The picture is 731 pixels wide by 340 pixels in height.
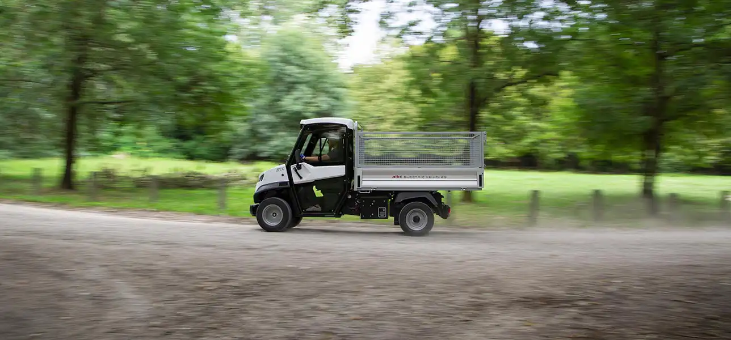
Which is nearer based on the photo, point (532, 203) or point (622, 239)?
point (622, 239)

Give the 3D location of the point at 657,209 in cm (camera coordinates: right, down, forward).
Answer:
(812, 111, 1769)

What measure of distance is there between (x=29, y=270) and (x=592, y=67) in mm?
15056

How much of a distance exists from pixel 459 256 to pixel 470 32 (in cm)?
1034

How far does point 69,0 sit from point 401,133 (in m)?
12.6

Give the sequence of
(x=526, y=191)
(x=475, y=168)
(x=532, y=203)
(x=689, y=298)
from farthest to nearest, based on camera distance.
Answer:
(x=526, y=191)
(x=532, y=203)
(x=475, y=168)
(x=689, y=298)

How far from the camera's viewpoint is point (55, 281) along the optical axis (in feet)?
25.2

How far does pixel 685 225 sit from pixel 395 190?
28.4ft

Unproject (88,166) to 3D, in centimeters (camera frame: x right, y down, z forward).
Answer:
(-1346, -18, 3086)

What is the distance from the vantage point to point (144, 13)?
1989 cm

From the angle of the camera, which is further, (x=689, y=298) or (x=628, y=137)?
(x=628, y=137)

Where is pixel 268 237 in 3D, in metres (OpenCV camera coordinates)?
(-1.87, 1.30, 12.29)

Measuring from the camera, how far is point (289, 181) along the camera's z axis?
13328 mm

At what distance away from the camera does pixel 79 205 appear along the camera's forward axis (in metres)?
18.7

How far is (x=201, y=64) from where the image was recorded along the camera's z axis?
68.7 ft

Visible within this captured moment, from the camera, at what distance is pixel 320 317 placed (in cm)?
635

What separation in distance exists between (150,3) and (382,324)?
55.1ft

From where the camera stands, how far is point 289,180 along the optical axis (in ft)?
43.8

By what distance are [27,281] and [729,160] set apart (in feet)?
85.2

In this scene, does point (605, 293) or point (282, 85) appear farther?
point (282, 85)

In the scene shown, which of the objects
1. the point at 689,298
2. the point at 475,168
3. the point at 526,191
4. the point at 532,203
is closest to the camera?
the point at 689,298

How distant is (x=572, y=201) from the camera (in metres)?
22.0

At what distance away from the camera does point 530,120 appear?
2094 centimetres
